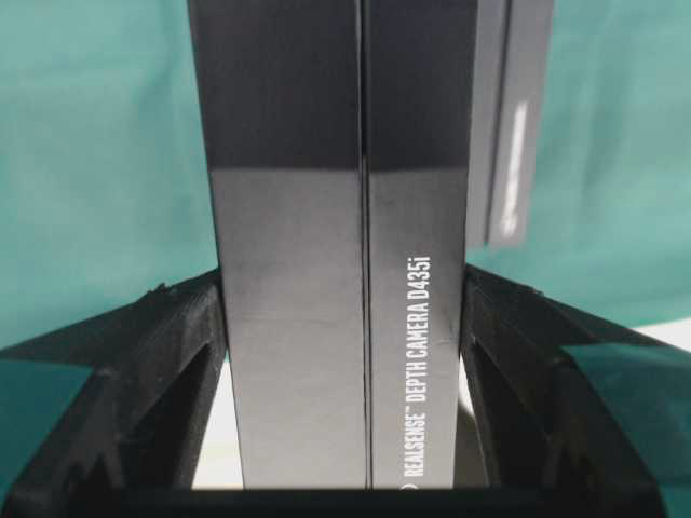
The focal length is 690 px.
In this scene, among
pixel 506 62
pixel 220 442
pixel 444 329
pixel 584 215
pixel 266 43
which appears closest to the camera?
pixel 266 43

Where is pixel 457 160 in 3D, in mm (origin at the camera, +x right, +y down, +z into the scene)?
(26, -20, 144)

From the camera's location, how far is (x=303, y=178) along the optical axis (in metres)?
0.14

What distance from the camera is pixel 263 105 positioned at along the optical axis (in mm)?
139

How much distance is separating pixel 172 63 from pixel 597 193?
0.29m

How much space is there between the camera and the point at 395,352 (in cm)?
16.1

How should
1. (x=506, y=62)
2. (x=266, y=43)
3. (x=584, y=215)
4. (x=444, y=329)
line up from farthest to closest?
1. (x=584, y=215)
2. (x=506, y=62)
3. (x=444, y=329)
4. (x=266, y=43)

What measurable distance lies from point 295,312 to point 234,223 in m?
0.03

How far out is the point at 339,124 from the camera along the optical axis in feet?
0.46

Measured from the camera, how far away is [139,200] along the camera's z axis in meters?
0.44

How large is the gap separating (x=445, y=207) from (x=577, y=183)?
1.142ft

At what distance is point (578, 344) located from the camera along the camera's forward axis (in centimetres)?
10.6

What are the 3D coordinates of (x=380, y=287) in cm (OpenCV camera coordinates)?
(1.0, 0.8, 15.5)

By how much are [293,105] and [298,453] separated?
86mm

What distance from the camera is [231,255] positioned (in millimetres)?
151

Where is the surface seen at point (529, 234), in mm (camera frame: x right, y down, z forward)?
(137, -13, 483)

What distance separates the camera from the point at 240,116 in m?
0.14

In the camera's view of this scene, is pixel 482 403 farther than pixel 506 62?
No

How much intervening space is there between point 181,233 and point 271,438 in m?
0.30

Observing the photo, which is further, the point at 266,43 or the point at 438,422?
the point at 438,422

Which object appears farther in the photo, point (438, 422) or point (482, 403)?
point (438, 422)

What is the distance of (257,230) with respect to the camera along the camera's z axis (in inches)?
5.86

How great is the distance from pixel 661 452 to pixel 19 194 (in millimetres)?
420
